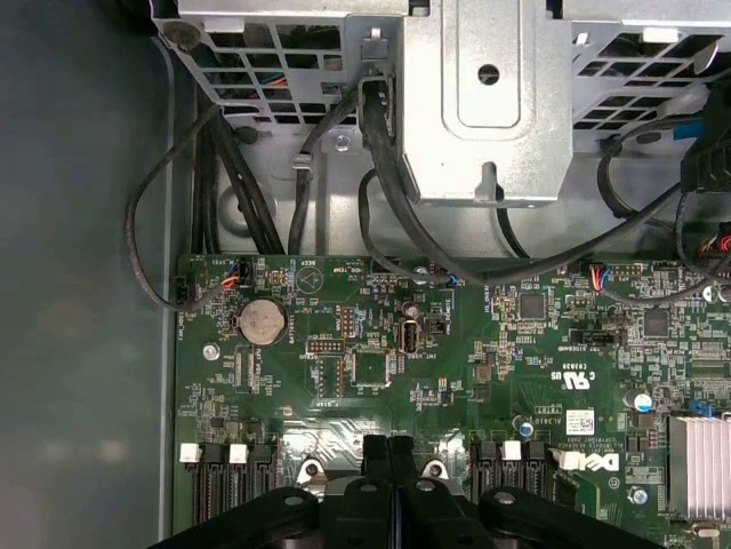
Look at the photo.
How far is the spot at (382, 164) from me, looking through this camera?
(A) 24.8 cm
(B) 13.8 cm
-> B
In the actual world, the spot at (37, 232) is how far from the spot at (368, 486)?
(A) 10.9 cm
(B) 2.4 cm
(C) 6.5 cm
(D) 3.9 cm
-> A
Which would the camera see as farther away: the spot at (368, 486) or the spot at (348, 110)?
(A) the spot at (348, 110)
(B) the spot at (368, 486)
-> A
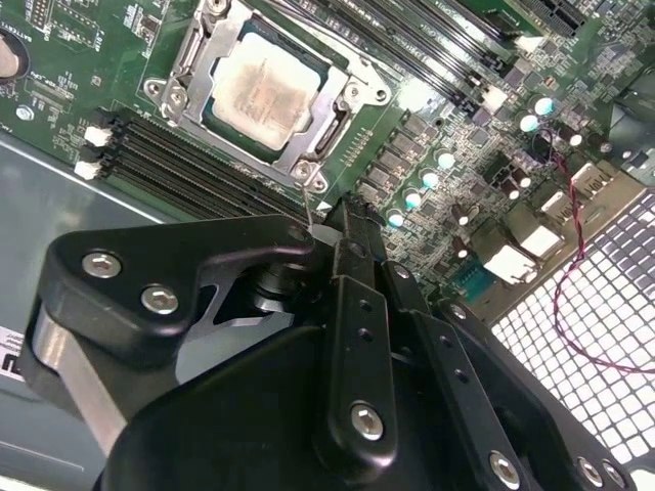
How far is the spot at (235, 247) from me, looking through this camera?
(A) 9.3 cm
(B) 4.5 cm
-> A
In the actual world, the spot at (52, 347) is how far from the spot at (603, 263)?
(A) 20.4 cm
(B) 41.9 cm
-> A
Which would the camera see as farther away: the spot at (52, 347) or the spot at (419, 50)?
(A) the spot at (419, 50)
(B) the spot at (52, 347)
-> A
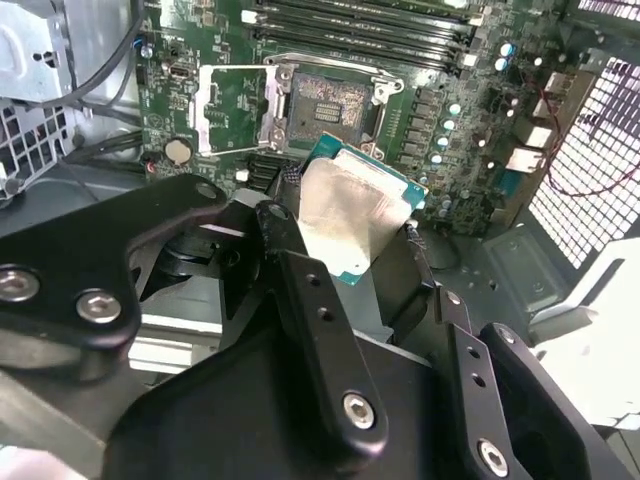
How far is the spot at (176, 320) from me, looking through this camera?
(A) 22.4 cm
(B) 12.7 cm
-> A
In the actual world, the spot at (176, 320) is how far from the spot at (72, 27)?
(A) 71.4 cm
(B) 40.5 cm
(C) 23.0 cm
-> C
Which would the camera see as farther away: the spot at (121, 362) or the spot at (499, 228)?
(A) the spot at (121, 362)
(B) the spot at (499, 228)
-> B
